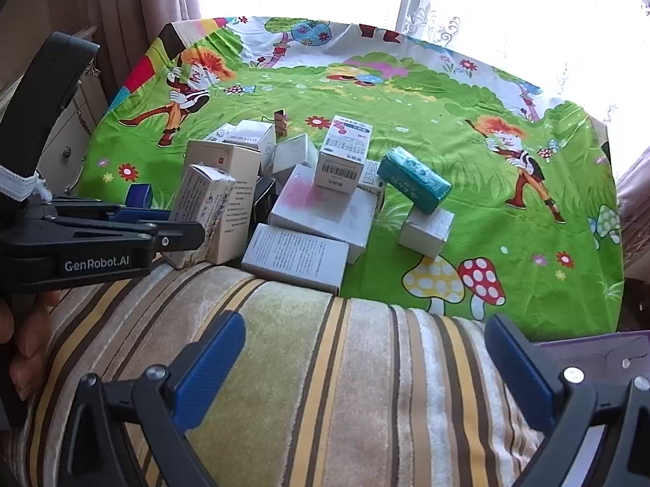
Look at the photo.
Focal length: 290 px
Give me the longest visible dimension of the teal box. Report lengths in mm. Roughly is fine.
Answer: 68 mm
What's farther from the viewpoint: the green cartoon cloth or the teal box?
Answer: the green cartoon cloth
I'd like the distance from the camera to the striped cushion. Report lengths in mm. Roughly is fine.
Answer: 117 mm
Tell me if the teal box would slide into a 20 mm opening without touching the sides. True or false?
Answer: false
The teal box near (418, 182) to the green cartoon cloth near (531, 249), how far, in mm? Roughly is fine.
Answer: 184 mm
